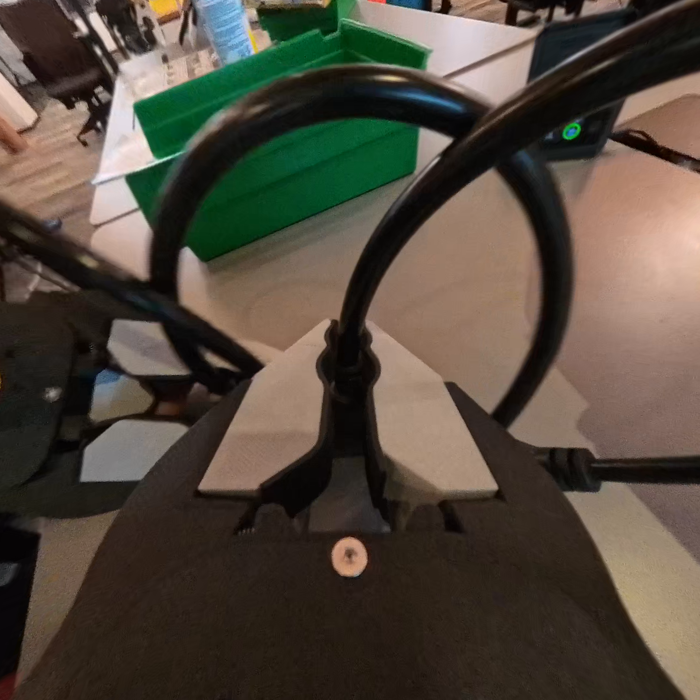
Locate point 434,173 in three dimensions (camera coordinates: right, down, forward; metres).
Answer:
(0.018, -0.038, 0.065)

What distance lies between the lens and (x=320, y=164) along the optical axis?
0.296 metres

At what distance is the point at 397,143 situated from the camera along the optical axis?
1.018 feet

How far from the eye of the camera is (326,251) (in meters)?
0.301

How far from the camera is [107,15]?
2.517m

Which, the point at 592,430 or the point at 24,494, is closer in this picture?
the point at 24,494

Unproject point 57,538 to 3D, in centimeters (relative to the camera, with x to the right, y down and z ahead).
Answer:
(-19.0, 12.2, 19.3)

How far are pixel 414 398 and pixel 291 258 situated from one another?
0.831 ft

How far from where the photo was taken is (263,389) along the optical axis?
0.300 feet

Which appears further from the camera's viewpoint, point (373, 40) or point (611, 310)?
point (373, 40)

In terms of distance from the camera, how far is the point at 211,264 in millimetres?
323

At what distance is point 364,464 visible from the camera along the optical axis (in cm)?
18.5

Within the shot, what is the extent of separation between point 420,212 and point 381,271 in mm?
22

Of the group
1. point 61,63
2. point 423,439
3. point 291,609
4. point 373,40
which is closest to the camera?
point 291,609

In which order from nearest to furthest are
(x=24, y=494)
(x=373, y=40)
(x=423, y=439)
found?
(x=423, y=439)
(x=24, y=494)
(x=373, y=40)

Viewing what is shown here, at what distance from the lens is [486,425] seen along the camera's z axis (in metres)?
0.080

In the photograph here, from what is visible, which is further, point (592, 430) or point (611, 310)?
point (611, 310)

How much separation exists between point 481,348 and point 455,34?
0.683 meters

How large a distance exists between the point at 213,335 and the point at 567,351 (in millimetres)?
215

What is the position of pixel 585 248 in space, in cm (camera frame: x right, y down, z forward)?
(18.9, -8.2, 24.3)

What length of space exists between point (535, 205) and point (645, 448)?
17.2 centimetres

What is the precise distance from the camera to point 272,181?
0.951 feet

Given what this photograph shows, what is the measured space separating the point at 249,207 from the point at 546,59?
317mm
